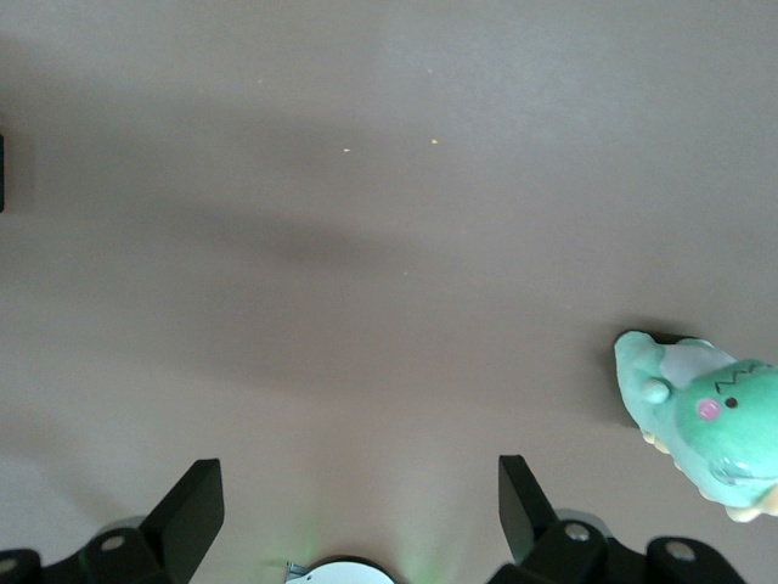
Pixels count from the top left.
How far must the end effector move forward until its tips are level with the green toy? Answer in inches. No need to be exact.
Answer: 8
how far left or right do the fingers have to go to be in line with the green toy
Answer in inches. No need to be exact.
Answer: right 10
